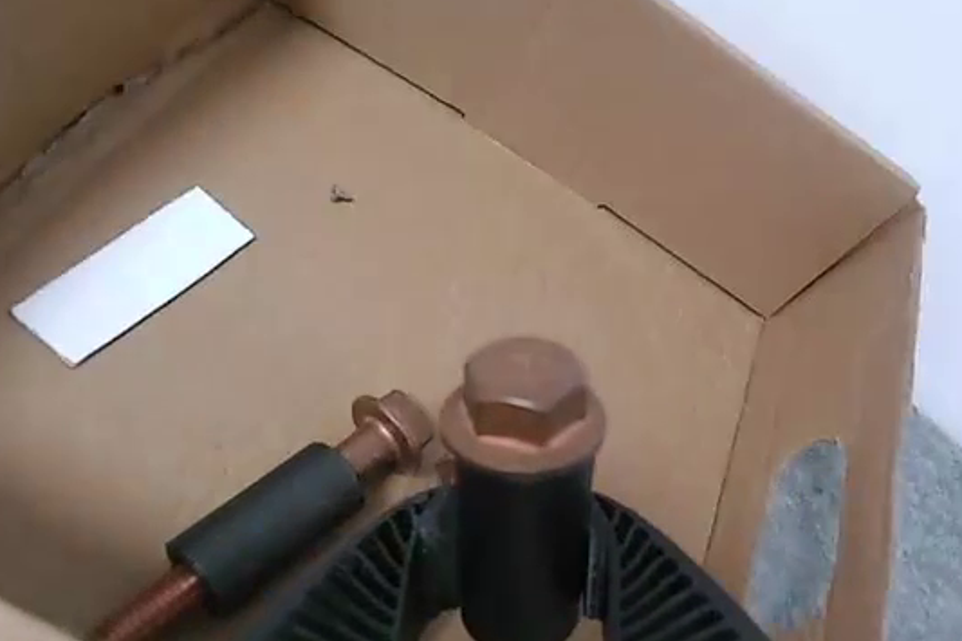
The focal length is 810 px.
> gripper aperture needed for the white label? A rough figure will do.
2 cm
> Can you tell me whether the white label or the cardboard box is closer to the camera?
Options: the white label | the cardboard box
the white label
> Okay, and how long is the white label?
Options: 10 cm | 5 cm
5 cm
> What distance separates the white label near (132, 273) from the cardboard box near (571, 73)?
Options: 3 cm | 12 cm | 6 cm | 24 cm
12 cm
